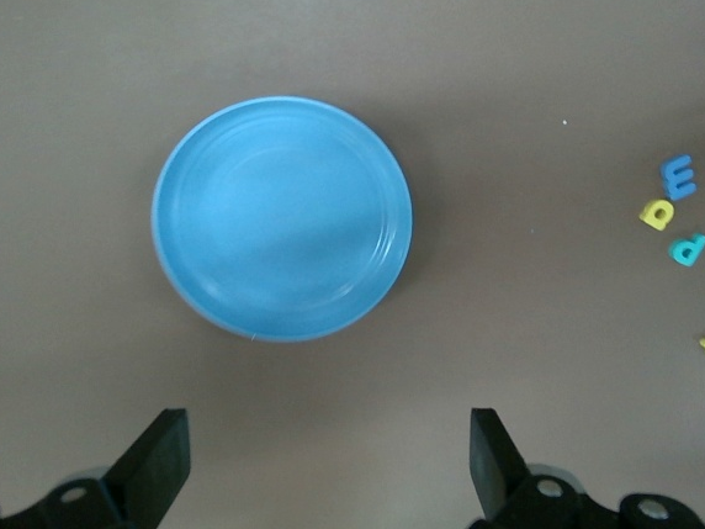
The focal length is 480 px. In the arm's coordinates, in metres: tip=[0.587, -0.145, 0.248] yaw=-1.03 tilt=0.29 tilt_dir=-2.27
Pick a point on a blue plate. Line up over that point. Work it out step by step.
Blue plate: at (281, 207)
Where the gripper would land: (318, 213)
Error right in the picture ≈ -0.029 m
Error up in the picture ≈ 0.007 m
Picture right, in the arm's axes = (cos(yaw), sin(yaw)) = (cos(-1.03), sin(-1.03)) = (0.515, -0.857)
Picture up, in the arm's axes = (-sin(yaw), cos(yaw)) = (0.857, 0.515)
Move = error right × picture right + error up × picture up = -0.029 × (0.515, -0.857) + 0.007 × (0.857, 0.515) = (-0.009, 0.028) m
New position = tip + move = (0.587, -0.145) + (-0.009, 0.028) = (0.578, -0.117) m
Distance to move = √((-0.009)² + 0.028²) = 0.029 m
Already lined up (within 0.02 m)? 0.029 ≥ 0.02, so no
